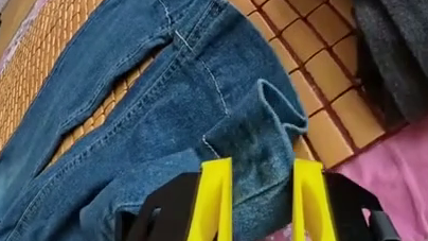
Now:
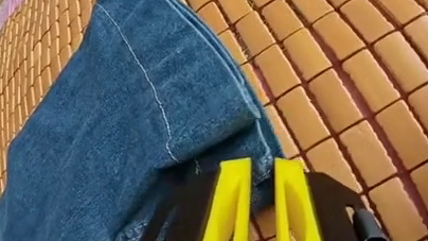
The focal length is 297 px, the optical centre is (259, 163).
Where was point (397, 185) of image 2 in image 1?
out of view
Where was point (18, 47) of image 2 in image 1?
[54, 15]
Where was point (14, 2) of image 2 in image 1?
out of view
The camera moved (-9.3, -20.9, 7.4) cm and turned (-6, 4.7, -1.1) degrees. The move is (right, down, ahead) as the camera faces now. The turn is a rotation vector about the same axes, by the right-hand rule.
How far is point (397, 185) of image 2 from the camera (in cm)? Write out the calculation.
Same point in image 1: out of view, so can't triangulate
Depth by eye ≈ 15.6 cm
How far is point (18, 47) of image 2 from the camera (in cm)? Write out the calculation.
Same point in image 1: (54, 15)
Lens distortion: too large to triangulate
Depth by eye ≈ 40.7 cm
